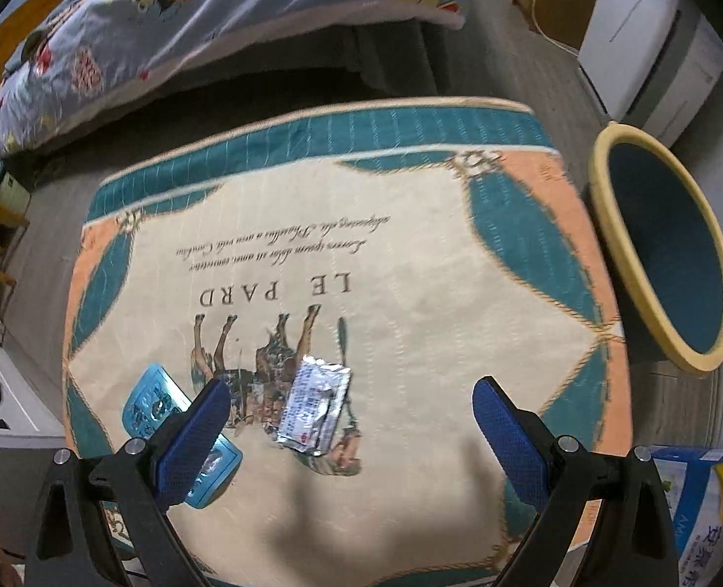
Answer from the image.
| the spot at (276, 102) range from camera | 0.582 m |
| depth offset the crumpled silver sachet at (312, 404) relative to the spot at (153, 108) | -0.487 m |
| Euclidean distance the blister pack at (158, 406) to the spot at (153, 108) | 0.974 m |
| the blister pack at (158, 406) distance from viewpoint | 0.168 m |
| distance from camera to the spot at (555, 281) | 0.181 m |
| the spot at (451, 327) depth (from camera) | 0.180 m |
